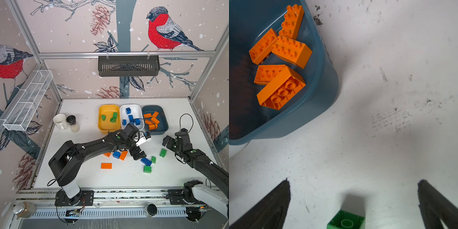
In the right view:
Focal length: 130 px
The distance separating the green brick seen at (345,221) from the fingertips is 74 mm.
